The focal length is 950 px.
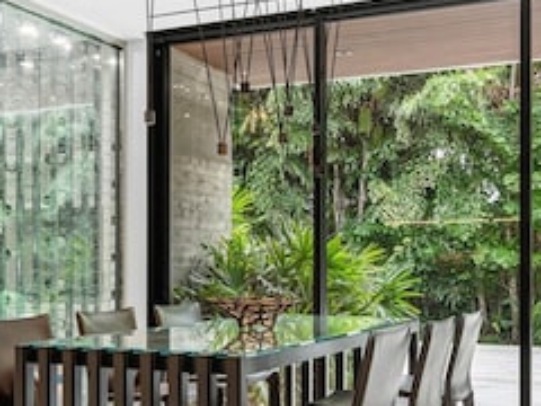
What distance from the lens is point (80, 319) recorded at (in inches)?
145

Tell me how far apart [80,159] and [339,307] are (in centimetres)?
185

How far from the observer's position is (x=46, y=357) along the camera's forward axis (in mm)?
2653

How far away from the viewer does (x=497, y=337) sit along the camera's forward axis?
17.9ft

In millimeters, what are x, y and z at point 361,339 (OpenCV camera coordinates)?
(313, 477, 3361)

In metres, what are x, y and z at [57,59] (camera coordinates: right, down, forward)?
(-1.31, -0.88, 5.79)

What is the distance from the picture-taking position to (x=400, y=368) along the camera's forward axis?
287 centimetres

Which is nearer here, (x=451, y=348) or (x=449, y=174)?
(x=451, y=348)

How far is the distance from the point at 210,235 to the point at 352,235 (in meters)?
1.01

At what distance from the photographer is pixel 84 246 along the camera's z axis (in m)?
5.93

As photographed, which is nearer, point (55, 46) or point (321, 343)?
point (321, 343)

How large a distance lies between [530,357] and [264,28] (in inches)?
90.5

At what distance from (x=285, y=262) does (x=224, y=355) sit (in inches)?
138

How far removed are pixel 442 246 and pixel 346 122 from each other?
0.95 metres

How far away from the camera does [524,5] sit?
551cm

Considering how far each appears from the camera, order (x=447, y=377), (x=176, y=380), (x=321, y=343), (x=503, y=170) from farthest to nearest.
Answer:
1. (x=503, y=170)
2. (x=447, y=377)
3. (x=321, y=343)
4. (x=176, y=380)

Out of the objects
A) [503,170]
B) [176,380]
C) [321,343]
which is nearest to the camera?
[176,380]

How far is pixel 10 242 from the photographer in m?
5.28

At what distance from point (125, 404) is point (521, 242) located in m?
3.38

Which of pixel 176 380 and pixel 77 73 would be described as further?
pixel 77 73

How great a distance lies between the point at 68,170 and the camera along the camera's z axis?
228 inches

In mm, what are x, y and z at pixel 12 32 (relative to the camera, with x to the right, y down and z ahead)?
(-1481, -980, 5405)

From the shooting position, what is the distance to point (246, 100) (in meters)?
6.40
